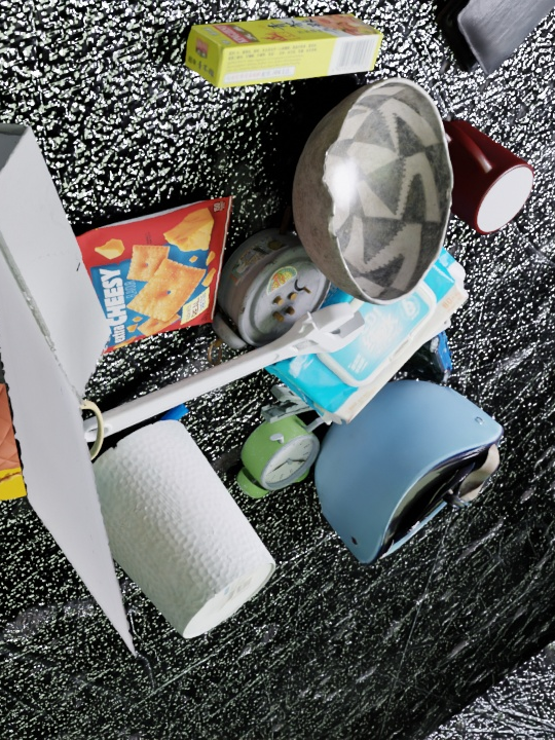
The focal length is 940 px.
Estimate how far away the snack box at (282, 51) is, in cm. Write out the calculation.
Opposite edges: (184, 58), (380, 42)
Real span ≈ 13.9 cm
Span in pixels = √((380 - 184)² + (58 - 42)²) = 197 px
Distance from the camera = focal length · real span / span in pixels = 940 · 13.9 / 197 = 66.3 cm
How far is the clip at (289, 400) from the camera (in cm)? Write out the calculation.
Opposite edges: (261, 409), (312, 409)
Real span ≈ 5.4 cm
Span in pixels = 312 - 261 = 51 px
Distance from the camera = focal length · real span / span in pixels = 940 · 5.4 / 51 = 99.5 cm
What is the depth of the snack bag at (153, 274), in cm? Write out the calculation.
Opposite edges: (77, 241), (232, 200)
Real span ≈ 12.5 cm
Span in pixels = √((232 - 77)² + (241 - 200)²) = 160 px
Distance from the camera = focal length · real span / span in pixels = 940 · 12.5 / 160 = 73.4 cm
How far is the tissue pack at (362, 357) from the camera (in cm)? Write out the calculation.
Opposite edges: (289, 389), (464, 273)
Real span ≈ 20.1 cm
Span in pixels = √((464 - 289)² + (389 - 273)²) = 210 px
Distance from the camera = focal length · real span / span in pixels = 940 · 20.1 / 210 = 90.0 cm
